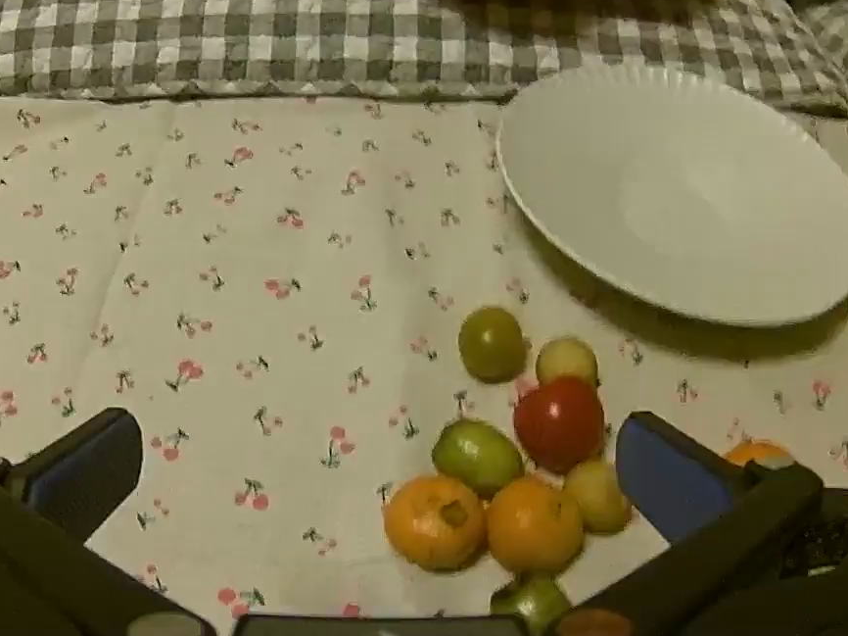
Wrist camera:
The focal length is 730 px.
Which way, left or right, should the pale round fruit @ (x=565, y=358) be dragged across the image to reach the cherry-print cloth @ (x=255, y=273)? left
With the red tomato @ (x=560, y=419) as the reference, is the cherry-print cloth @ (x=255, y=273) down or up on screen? up
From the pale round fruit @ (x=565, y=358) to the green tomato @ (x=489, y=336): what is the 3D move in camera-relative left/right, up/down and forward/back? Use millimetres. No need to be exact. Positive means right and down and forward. [-33, -9, 5]
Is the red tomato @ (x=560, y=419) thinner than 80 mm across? yep
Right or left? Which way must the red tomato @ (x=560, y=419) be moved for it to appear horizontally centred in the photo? left
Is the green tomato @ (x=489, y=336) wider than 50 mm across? nope
